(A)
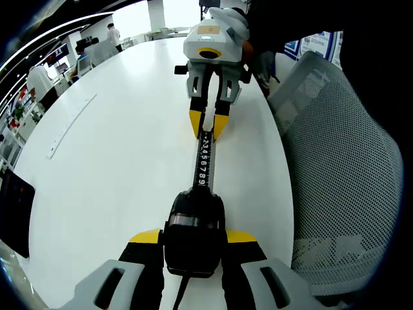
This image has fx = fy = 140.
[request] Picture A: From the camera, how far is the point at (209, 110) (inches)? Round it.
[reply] 11 inches
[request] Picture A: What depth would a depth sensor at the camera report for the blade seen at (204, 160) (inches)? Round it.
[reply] 8 inches
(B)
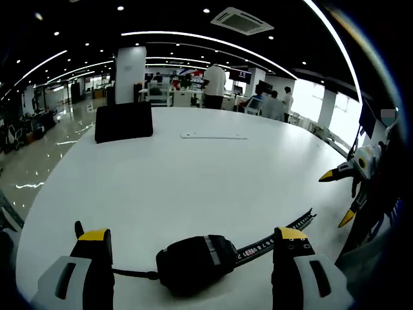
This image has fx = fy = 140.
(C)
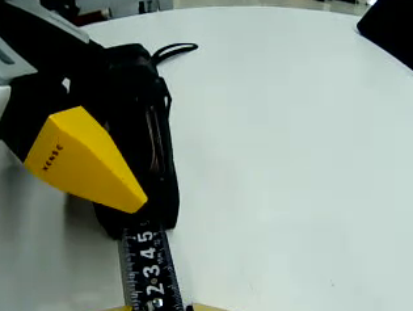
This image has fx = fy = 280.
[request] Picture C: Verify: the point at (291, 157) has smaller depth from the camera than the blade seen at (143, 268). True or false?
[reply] false
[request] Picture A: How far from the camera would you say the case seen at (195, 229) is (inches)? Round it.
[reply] 3 inches
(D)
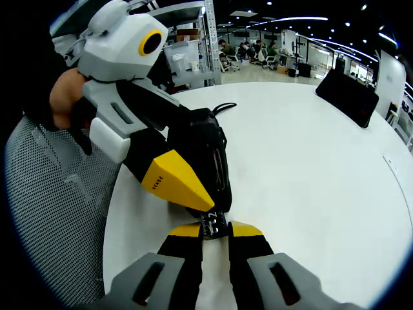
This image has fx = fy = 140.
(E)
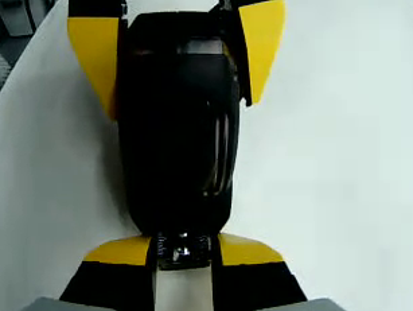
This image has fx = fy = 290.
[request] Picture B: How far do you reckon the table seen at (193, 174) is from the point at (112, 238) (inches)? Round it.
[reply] 9 inches
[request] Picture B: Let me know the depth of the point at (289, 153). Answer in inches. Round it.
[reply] 19 inches
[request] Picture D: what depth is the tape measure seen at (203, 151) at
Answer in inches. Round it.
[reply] 4 inches
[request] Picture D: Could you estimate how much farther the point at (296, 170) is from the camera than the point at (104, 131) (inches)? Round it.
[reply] 4 inches
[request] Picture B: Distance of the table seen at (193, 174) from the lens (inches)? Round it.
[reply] 12 inches
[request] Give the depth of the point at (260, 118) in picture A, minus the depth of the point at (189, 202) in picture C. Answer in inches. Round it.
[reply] 4 inches
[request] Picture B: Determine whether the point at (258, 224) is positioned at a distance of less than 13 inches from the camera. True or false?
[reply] true
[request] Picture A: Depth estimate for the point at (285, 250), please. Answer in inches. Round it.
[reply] 5 inches
